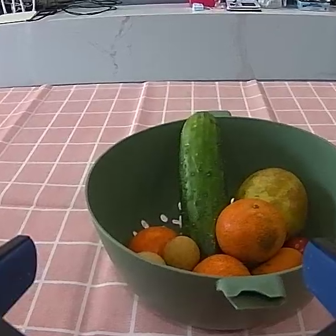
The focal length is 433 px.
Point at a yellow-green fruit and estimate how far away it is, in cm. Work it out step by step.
Position in the image: (276, 191)
Opposite edges: (250, 174), (306, 218)
Span in pixels = √((306 - 250)² + (218 - 174)²) = 71 px
Actual span ≈ 5.4 cm
Depth = focal length · actual span / span in pixels = 433 · 5.4 / 71 = 32.9 cm
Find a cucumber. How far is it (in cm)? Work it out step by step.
Position in the image: (201, 183)
Opposite edges: (179, 185), (225, 182)
Span in pixels = √((225 - 179)² + (185 - 182)²) = 46 px
Actual span ≈ 3.4 cm
Depth = focal length · actual span / span in pixels = 433 · 3.4 / 46 = 32.0 cm
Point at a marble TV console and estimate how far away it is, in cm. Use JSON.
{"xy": [91, 44], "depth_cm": 180.2}
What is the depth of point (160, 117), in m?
0.573
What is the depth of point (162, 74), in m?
1.857
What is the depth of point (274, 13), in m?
1.713
